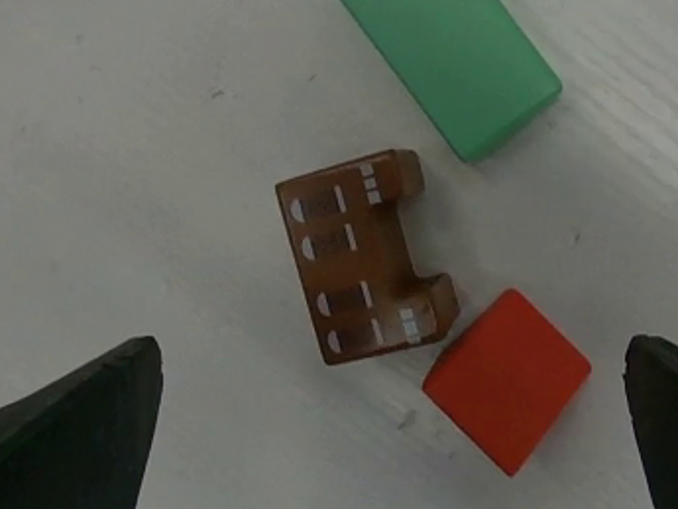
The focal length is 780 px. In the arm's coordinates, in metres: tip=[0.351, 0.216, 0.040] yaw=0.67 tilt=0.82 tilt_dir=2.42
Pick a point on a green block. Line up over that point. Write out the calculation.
Green block: at (443, 26)
Going straight down, the gripper lands at: (418, 317)
Error right in the image: about 0.004 m
Error up in the image: about 0.066 m
Image right, in the arm's axes = (cos(yaw), sin(yaw)) = (cos(0.67), sin(0.67)) = (0.784, 0.621)
Image up, in the arm's axes = (-sin(yaw), cos(yaw)) = (-0.621, 0.784)
Move = error right * image right + error up * image up = 0.004 * (0.784, 0.621) + 0.066 * (-0.621, 0.784) = (-0.038, 0.054) m
Goal = tip + move = (0.351, 0.216) + (-0.038, 0.054) = (0.313, 0.270) m
Distance to move = sqrt((-0.038)^2 + 0.054^2) = 0.066 m
Lined up already (within 0.02 m)? 0.066 >= 0.02, so no
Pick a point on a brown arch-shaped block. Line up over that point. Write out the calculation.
Brown arch-shaped block: at (364, 258)
Going straight down, the gripper lands at: (418, 317)
Error right in the image: about -0.012 m
Error up in the image: about 0.014 m
Image right, in the arm's axes = (cos(yaw), sin(yaw)) = (cos(0.67), sin(0.67)) = (0.784, 0.621)
Image up, in the arm's axes = (-sin(yaw), cos(yaw)) = (-0.621, 0.784)
Move = error right * image right + error up * image up = -0.012 * (0.784, 0.621) + 0.014 * (-0.621, 0.784) = (-0.018, 0.004) m
Goal = tip + move = (0.351, 0.216) + (-0.018, 0.004) = (0.333, 0.220) m
Distance to move = sqrt((-0.018)^2 + 0.004^2) = 0.018 m
Lined up already (within 0.02 m)? 0.018 < 0.02, so yes
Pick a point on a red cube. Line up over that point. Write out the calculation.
Red cube: at (508, 380)
Going straight down, the gripper lands at: (418, 317)
Error right in the image: about 0.019 m
Error up in the image: about -0.016 m
Image right, in the arm's axes = (cos(yaw), sin(yaw)) = (cos(0.67), sin(0.67)) = (0.784, 0.621)
Image up, in the arm's axes = (-sin(yaw), cos(yaw)) = (-0.621, 0.784)
Move = error right * image right + error up * image up = 0.019 * (0.784, 0.621) + (-0.016) * (-0.621, 0.784) = (0.025, -0.001) m
Goal = tip + move = (0.351, 0.216) + (0.025, -0.001) = (0.376, 0.215) m
Distance to move = sqrt(0.025^2 + (-0.001)^2) = 0.025 m
Lined up already (within 0.02 m)? 0.025 >= 0.02, so no
